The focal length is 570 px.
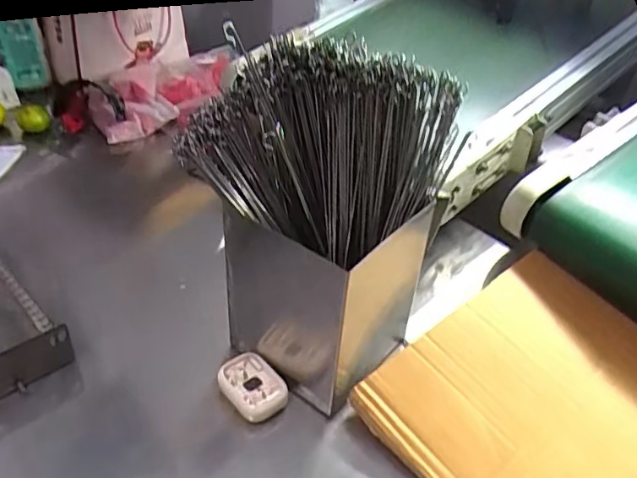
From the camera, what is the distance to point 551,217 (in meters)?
0.736

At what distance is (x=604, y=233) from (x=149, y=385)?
38.22 inches

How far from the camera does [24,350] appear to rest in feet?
1.902

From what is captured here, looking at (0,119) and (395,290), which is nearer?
(395,290)

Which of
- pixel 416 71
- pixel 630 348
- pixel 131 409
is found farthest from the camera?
pixel 131 409

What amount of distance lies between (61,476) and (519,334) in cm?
120.8

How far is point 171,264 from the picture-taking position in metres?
1.005

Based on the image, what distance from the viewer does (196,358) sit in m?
1.199

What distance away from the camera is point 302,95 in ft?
1.720

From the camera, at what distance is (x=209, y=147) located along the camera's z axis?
51.8 cm

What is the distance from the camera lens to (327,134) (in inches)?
21.08

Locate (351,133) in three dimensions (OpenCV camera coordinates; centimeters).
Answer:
(3.1, -9.9, 53.5)

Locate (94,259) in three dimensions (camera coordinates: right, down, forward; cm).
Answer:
(-43.5, 4.0, 110.2)

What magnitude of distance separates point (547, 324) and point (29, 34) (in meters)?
1.020

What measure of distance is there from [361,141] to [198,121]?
15.1cm

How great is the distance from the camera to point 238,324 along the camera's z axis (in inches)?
24.98

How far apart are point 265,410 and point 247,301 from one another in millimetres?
115

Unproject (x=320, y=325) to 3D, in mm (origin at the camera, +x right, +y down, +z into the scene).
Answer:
(2, 96, 629)

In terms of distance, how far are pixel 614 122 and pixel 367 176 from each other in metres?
0.505

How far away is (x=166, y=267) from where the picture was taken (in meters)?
1.023

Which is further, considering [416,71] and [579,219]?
[579,219]

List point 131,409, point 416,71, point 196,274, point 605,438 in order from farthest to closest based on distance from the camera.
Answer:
point 131,409, point 196,274, point 605,438, point 416,71

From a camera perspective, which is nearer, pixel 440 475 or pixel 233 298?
pixel 440 475
